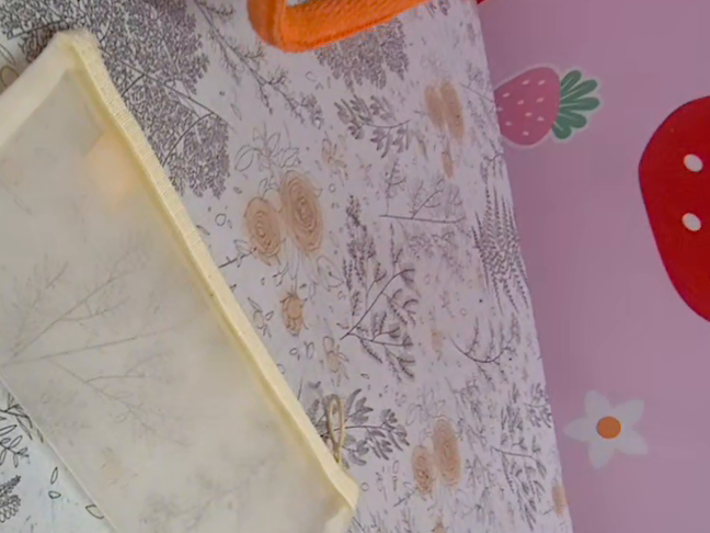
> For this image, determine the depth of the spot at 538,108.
781 millimeters or so.
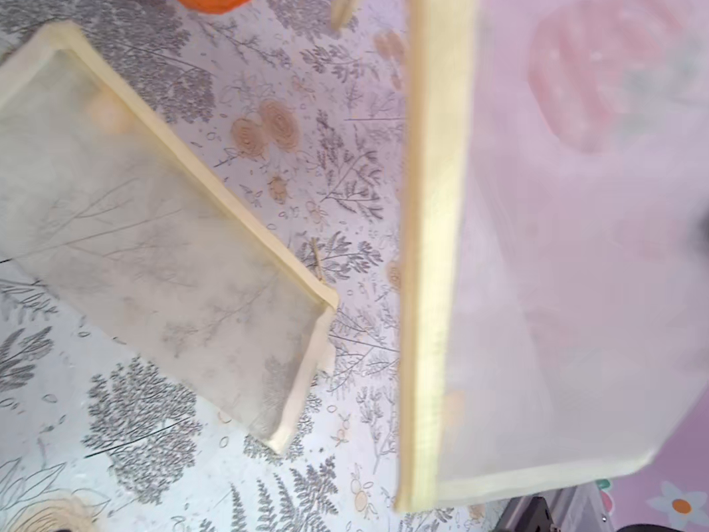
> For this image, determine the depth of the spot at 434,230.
124 millimeters or so.
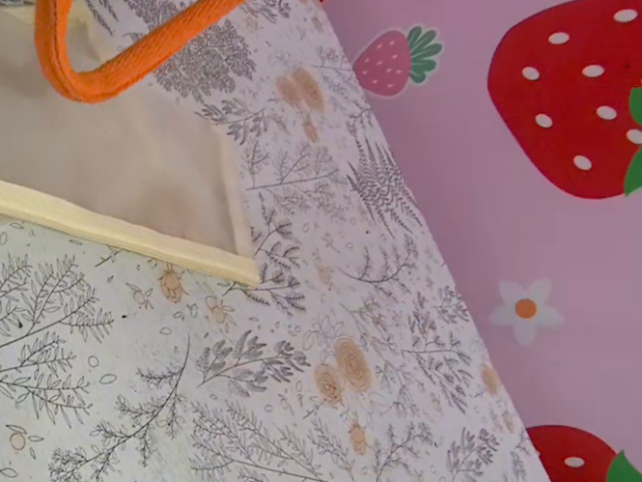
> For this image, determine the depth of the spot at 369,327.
532 millimeters or so.
